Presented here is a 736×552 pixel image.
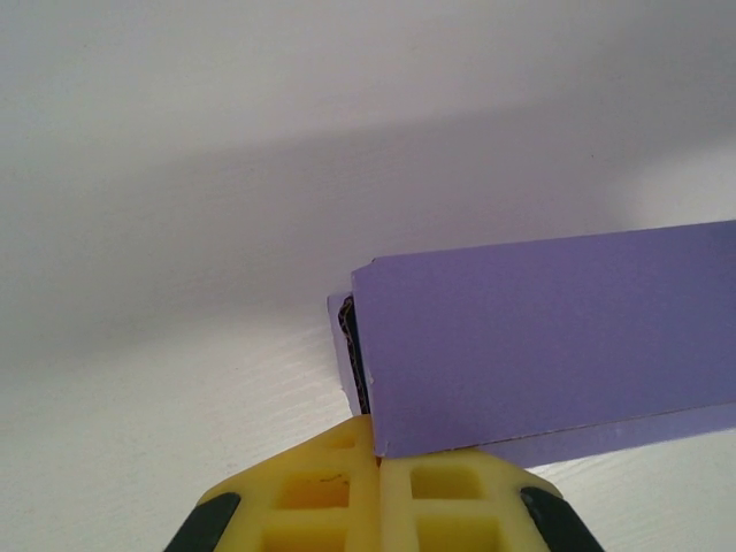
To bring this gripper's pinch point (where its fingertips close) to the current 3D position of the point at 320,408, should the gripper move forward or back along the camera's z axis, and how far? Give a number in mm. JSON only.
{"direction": "forward", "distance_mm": 95}

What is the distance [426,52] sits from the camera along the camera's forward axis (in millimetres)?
198

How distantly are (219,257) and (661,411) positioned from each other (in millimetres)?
156

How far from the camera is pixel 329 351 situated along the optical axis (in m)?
0.189

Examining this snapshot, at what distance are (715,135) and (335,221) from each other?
191mm

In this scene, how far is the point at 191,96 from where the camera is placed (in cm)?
18.3

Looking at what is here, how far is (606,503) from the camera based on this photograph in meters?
0.206

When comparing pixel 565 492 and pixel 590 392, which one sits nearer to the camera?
pixel 590 392

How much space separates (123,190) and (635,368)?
18.3 cm

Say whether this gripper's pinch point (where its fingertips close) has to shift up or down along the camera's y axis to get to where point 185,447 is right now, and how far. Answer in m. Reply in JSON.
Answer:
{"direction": "down", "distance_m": 0.035}

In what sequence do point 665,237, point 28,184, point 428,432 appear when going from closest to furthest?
point 428,432 → point 665,237 → point 28,184

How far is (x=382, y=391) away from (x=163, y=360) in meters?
0.133

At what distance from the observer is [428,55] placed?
7.79 inches

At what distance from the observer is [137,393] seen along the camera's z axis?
0.585 feet

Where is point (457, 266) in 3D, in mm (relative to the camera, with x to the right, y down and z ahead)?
(18, -2, 89)

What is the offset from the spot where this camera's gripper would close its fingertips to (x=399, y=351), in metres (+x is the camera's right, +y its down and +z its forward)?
(0.004, -0.021, -0.012)

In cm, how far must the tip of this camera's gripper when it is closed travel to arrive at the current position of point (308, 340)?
9.9

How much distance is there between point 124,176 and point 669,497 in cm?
28.2

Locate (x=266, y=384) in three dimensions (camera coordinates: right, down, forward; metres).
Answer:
(-0.041, 0.045, 0.185)

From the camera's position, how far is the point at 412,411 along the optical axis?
0.251ft

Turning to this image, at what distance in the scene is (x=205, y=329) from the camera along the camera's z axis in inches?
7.18

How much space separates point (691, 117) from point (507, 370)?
0.211m

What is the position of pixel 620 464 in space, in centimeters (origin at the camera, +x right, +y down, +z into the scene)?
(11.8, 8.7, 20.7)

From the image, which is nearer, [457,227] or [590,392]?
[590,392]

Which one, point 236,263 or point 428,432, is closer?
point 428,432

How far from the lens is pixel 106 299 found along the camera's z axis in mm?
177

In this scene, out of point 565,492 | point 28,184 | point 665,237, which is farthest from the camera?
point 565,492
